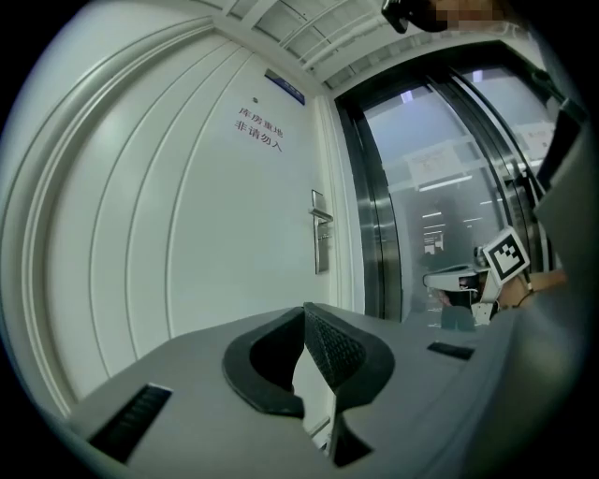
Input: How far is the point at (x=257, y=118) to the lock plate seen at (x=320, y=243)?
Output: 535 mm
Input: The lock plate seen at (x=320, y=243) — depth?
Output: 540 mm
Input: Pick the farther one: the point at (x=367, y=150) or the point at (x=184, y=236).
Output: the point at (x=367, y=150)
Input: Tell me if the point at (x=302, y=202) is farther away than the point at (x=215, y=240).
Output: yes
